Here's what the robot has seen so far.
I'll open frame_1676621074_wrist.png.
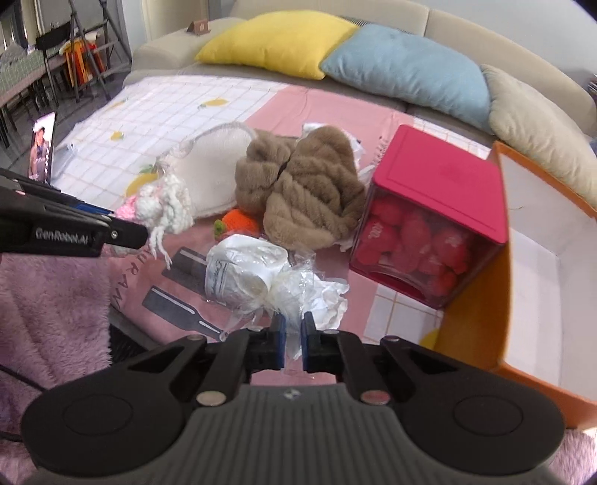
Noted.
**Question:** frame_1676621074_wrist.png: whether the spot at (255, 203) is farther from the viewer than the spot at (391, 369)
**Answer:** Yes

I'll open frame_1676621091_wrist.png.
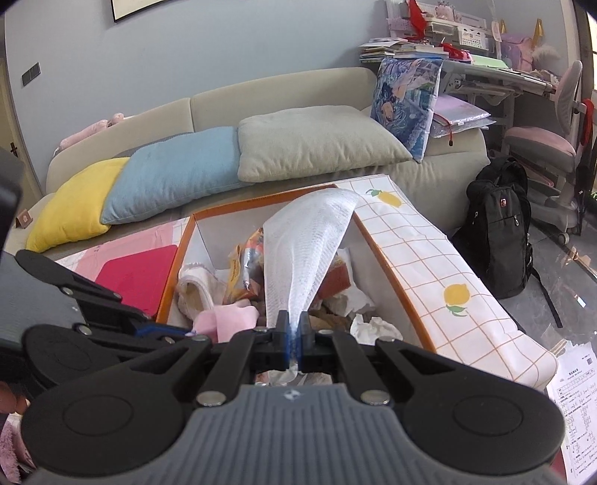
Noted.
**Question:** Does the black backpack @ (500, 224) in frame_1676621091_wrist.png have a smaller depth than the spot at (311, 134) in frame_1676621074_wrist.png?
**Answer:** No

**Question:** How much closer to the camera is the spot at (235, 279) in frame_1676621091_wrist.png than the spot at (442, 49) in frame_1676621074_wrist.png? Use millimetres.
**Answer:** 216

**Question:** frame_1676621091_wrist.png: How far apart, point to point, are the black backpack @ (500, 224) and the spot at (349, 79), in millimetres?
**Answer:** 998

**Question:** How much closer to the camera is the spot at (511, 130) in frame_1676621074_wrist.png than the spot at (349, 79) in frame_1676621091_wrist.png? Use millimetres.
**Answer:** 758

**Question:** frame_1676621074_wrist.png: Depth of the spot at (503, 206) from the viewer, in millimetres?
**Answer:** 187

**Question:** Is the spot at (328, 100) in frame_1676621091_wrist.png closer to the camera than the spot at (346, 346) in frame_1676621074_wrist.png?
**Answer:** No

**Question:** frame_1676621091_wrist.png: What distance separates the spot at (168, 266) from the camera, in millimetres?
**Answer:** 279

